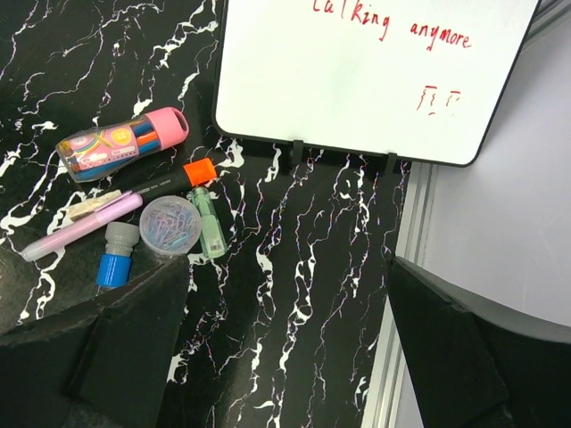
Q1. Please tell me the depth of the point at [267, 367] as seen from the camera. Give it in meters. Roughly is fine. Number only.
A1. 0.40

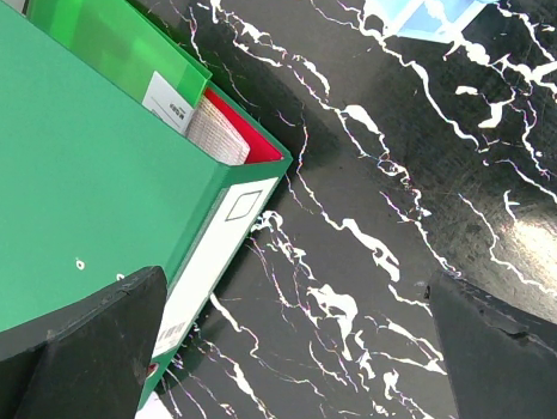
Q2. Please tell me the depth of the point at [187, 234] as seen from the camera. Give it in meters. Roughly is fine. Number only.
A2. 0.29

